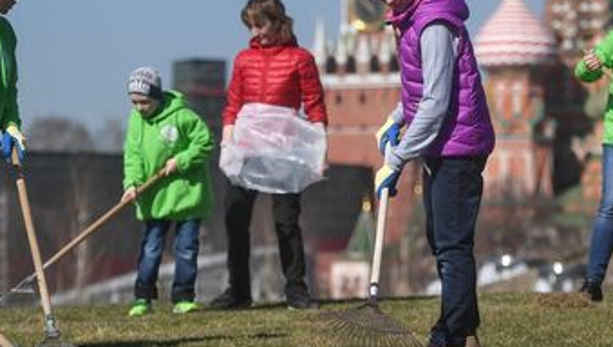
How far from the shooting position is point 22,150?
10897 mm

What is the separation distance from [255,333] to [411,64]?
2.84m

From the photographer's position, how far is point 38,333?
1305 centimetres

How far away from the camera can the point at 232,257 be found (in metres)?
14.8

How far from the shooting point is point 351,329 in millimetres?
10136

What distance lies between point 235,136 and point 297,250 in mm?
835

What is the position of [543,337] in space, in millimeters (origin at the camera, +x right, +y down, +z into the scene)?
(1203, 831, 11843)

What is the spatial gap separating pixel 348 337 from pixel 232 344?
1713 millimetres

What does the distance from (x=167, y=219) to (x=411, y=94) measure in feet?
15.5

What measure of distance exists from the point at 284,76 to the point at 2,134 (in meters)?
3.33

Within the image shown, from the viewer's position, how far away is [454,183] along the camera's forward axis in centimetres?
987

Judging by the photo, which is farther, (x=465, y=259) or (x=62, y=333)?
(x=62, y=333)

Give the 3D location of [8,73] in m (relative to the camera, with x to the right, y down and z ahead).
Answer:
(-1.41, -0.48, 11.10)

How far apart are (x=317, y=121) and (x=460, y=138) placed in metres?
4.27

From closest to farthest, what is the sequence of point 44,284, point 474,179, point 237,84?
point 474,179 → point 44,284 → point 237,84

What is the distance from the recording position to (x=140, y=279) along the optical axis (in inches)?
573

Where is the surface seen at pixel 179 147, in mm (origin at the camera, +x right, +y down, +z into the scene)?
(-783, -162, 14483)

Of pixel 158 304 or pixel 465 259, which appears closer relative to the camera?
pixel 465 259

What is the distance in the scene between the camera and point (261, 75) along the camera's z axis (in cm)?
1400

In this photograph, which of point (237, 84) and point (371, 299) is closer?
point (371, 299)

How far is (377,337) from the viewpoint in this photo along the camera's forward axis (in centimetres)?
1006

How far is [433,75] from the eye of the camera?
9.70m

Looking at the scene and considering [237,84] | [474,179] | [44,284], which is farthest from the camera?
[237,84]
